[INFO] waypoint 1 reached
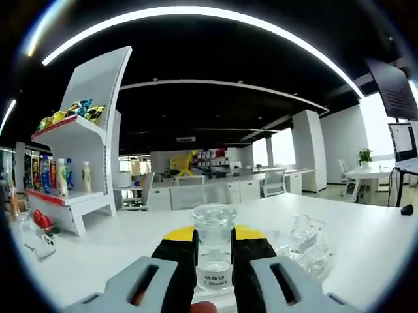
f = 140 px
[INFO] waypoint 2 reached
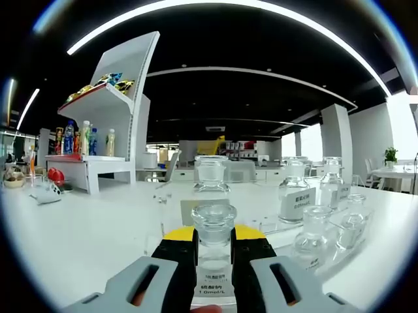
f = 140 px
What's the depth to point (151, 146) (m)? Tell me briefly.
Point (151, 146) appears at a camera distance of 5.13 m.
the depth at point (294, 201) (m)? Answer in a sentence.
The estimated depth of point (294, 201) from the camera is 0.14 m.
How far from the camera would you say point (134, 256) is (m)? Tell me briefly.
The depth of point (134, 256) is 0.15 m.
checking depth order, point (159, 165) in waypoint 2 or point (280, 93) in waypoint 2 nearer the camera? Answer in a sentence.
Of the two, point (159, 165) in waypoint 2 and point (280, 93) in waypoint 2, the one nearest the camera is point (159, 165) in waypoint 2.
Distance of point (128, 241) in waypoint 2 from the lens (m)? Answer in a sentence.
The distance between the lens and point (128, 241) in waypoint 2 is 0.18 m.
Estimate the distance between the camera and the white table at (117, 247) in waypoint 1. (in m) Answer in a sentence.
The white table at (117, 247) in waypoint 1 appears at a camera distance of 0.33 m.
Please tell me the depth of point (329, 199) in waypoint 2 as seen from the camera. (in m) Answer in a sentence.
Along the camera's viewing axis, point (329, 199) in waypoint 2 is 0.15 m out.
